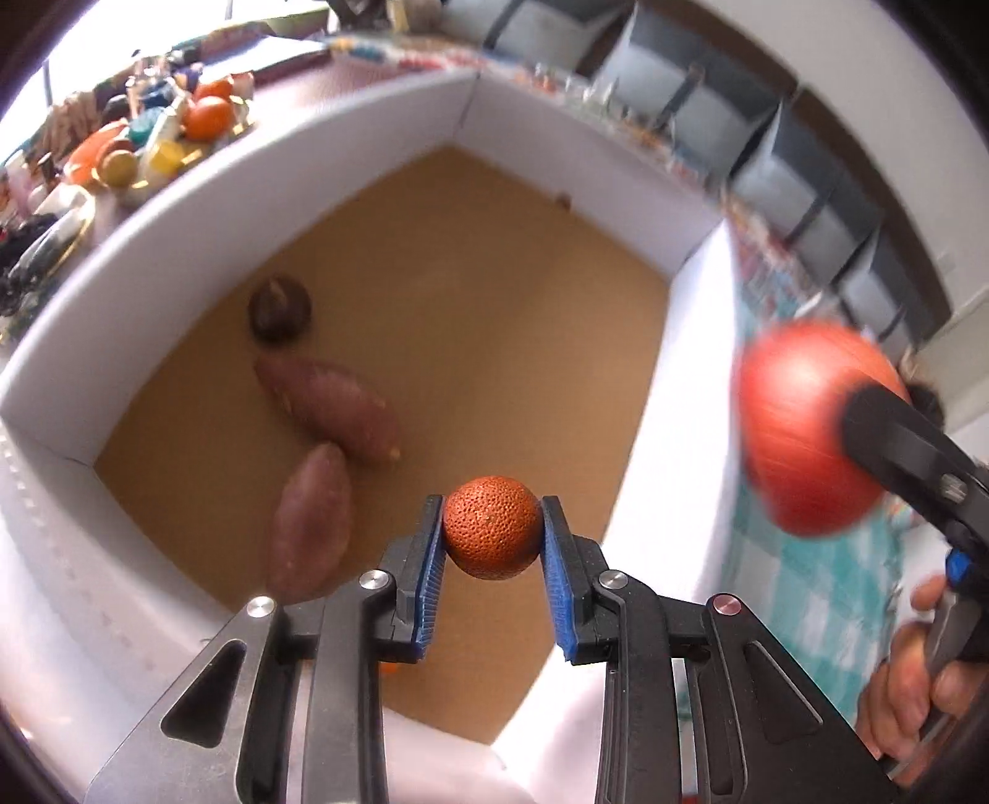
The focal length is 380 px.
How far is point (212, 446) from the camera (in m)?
0.17
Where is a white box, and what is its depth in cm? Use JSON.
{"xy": [347, 167], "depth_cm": 23.6}
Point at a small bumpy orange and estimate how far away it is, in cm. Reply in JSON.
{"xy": [492, 538], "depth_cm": 9.9}
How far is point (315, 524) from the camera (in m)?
0.15
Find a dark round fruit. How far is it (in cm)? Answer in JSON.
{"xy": [279, 310], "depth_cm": 19.3}
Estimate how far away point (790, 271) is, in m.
0.84
